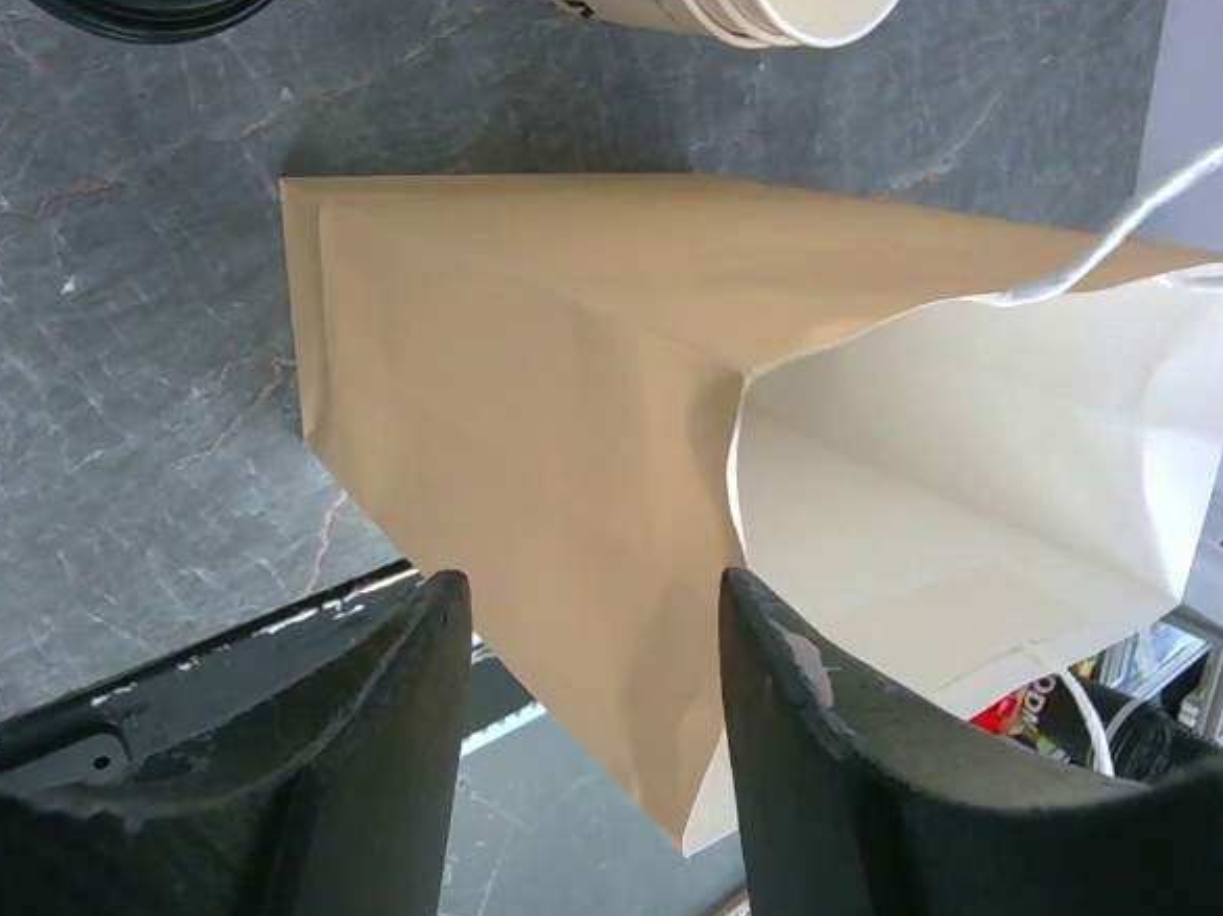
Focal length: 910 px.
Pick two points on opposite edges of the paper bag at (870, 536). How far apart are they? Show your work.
Actual span ≈ 30.4 cm
Opposite edges: (324, 459), (1181, 580)
Span in the image = √((1181 - 324)² + (580 - 459)²) = 865 px
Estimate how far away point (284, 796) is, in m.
0.064
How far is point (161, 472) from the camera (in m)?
0.363
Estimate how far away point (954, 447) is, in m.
0.327
